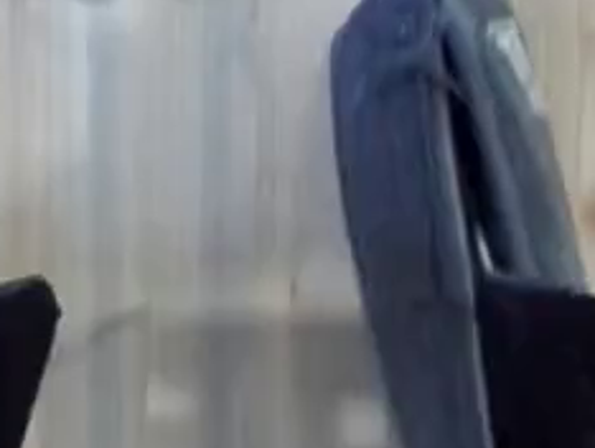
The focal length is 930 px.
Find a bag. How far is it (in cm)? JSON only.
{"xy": [438, 225], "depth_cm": 30.4}
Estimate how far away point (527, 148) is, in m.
0.309
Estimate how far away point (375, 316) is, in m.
0.365
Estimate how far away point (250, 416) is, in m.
0.389
